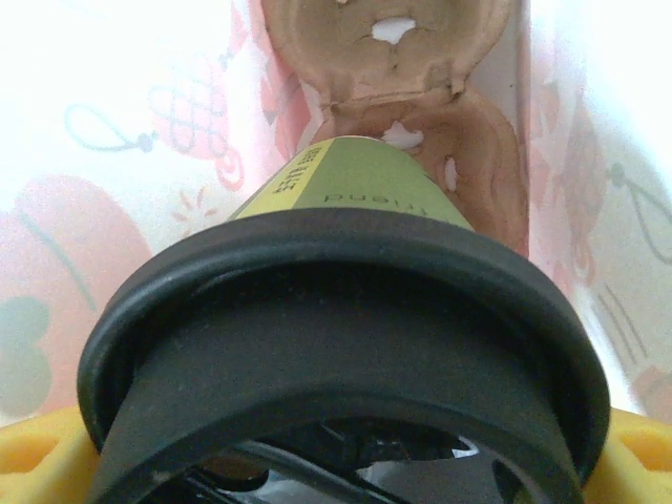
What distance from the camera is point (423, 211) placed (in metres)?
0.073

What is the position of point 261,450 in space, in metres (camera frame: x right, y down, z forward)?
(-0.011, 0.029, 0.061)

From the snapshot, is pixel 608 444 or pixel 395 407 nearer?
pixel 395 407

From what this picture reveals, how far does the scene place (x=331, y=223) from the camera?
54 millimetres

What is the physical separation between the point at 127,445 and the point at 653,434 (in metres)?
0.081

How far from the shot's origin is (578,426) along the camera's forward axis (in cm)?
7.1

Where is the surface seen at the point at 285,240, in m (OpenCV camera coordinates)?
(-0.007, -0.002, 0.053)

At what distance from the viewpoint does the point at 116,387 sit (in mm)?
68

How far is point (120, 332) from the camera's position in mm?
61

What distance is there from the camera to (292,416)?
0.152 feet

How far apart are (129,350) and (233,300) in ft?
0.069

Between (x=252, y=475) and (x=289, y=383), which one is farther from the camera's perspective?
(x=252, y=475)

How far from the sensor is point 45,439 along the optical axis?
0.068 meters

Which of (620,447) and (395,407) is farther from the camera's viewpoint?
(620,447)

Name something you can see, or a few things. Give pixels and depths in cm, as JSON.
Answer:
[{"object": "round black plastic lid", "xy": [336, 315], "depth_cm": 5.3}]

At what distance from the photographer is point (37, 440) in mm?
68
